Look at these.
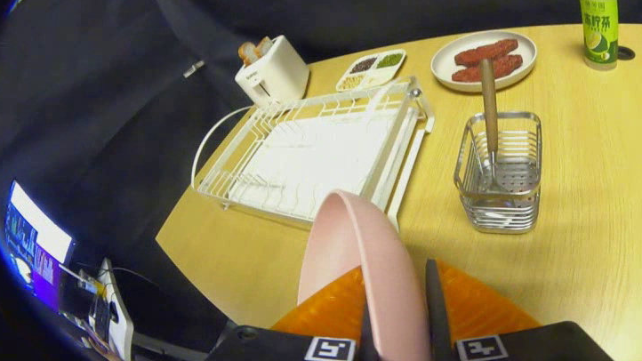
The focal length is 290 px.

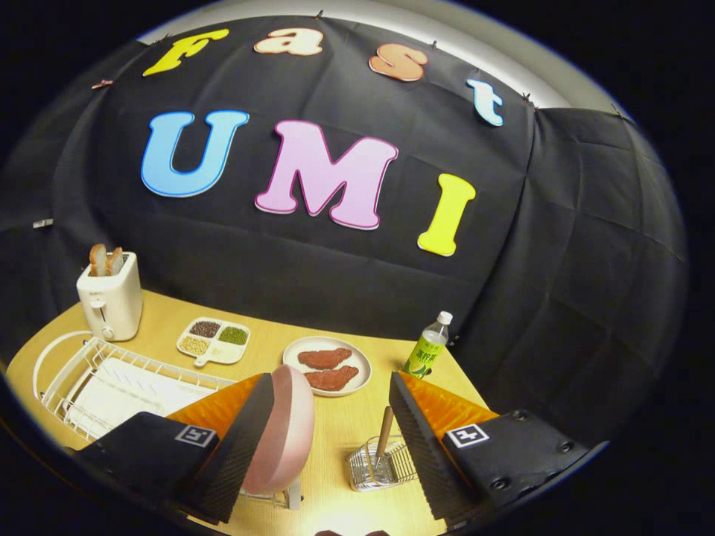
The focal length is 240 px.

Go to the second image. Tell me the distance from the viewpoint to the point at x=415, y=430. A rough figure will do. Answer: Its depth is about 82mm.
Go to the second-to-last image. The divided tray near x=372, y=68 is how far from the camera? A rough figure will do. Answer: Depth: 592mm.
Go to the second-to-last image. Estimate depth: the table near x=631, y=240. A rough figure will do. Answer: Close to 145mm.
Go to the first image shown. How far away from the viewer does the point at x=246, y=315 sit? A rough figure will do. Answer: 376mm, roughly.
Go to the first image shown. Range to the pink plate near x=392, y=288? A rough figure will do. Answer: The camera is 101mm from the pink plate near x=392, y=288.
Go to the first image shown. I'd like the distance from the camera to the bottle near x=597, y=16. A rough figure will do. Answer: Close to 187mm.
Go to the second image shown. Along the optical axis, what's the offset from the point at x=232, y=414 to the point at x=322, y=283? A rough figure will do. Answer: 593mm, approximately.
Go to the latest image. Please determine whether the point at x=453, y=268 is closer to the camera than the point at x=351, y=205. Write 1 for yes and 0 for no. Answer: 0
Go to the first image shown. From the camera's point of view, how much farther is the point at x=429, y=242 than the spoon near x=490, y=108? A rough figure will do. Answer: Just about 74mm.
